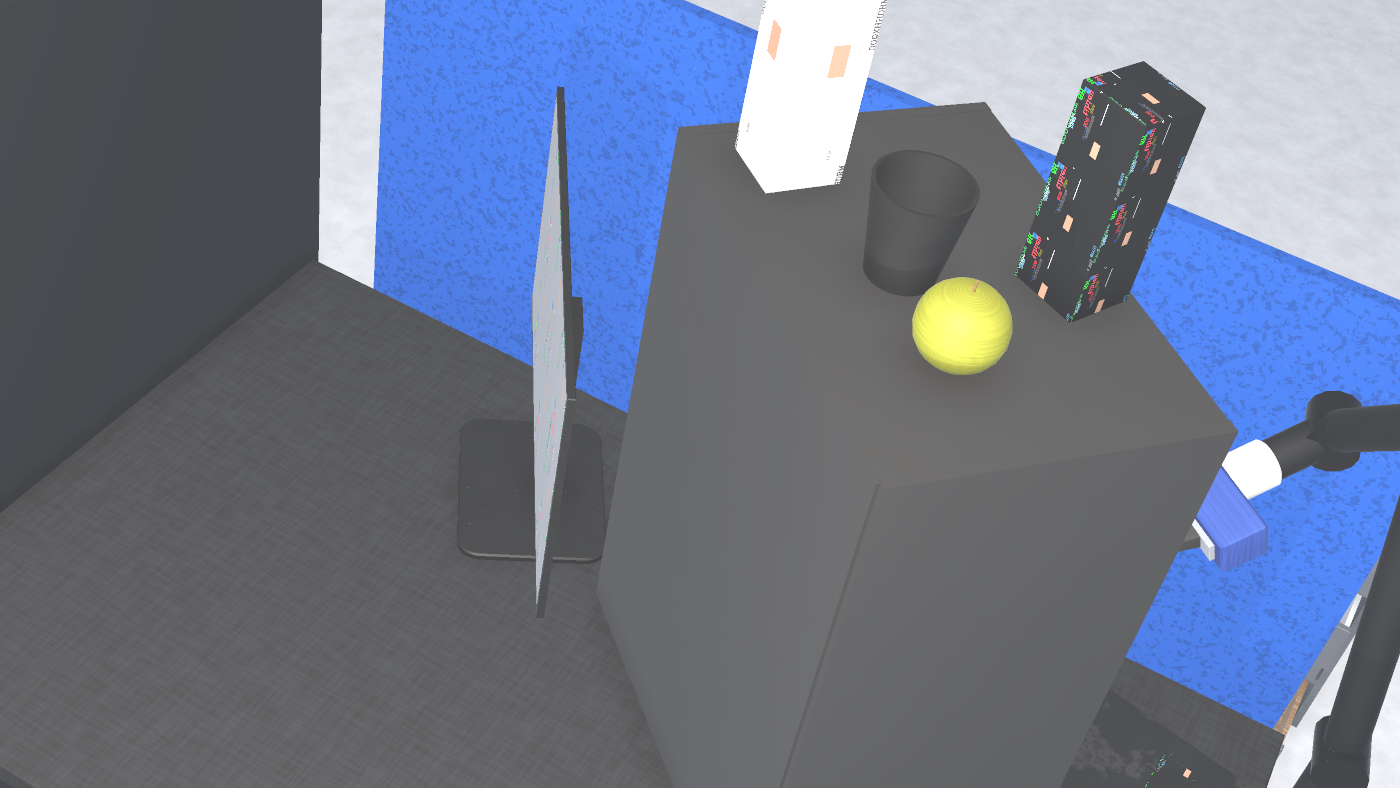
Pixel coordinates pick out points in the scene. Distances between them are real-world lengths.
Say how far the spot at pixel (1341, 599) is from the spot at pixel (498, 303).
It's about 1.16 m.

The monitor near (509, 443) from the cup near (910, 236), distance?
About 0.85 m apart.

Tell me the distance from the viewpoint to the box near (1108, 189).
The camera is 1.39 m from the box near (1108, 189).

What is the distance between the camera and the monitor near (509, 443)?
The camera is 2.14 m from the monitor near (509, 443).

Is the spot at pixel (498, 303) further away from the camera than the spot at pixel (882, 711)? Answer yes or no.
yes

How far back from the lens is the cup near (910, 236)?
I'd estimate 1.41 m.

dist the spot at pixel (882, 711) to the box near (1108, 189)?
I get 0.47 m.

